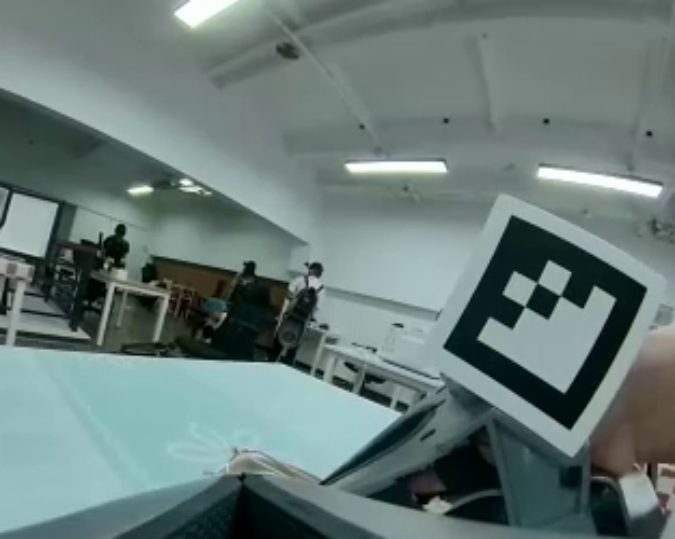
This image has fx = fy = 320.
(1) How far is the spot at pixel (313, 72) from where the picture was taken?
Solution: Approximately 3.39 metres
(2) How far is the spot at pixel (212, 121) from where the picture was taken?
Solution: Approximately 3.64 metres
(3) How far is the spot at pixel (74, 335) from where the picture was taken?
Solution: Approximately 2.34 metres
